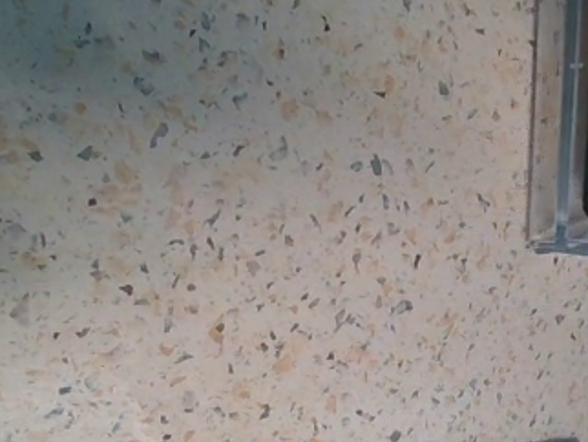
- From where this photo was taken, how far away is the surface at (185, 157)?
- 5.3 inches
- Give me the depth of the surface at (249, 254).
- 5.8 inches
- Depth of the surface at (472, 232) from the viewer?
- 7.4 inches
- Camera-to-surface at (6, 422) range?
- 4.9 inches
